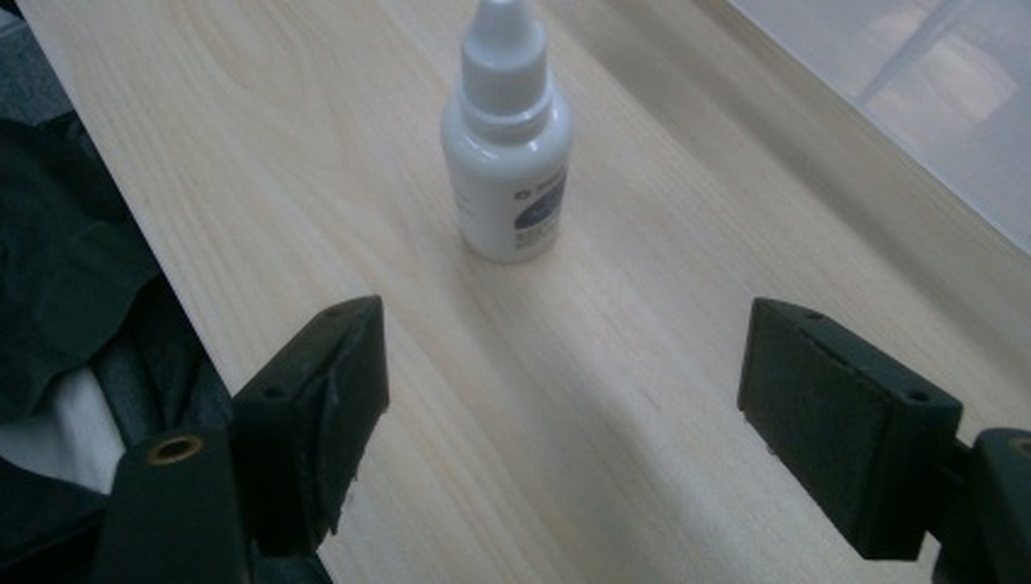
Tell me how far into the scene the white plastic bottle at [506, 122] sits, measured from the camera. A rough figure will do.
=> 11 cm
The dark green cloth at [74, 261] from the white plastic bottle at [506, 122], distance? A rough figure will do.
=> 24 cm
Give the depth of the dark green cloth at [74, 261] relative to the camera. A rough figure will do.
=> 24 cm
